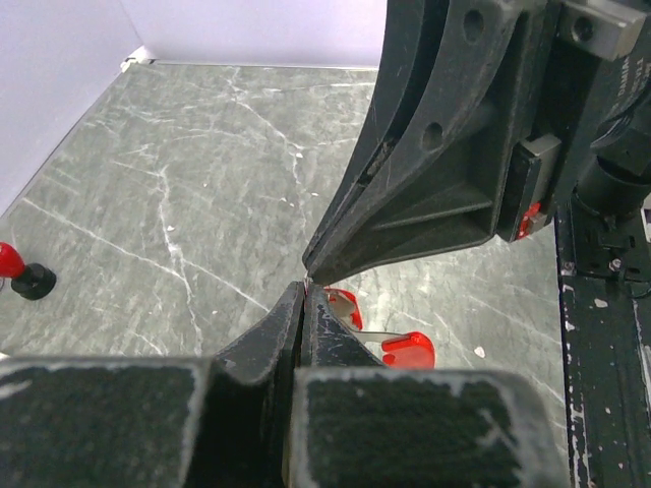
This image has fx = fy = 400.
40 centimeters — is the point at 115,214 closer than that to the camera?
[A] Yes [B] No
B
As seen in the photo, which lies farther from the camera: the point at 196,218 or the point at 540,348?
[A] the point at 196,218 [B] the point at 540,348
A
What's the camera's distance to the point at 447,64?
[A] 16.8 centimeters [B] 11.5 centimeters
B
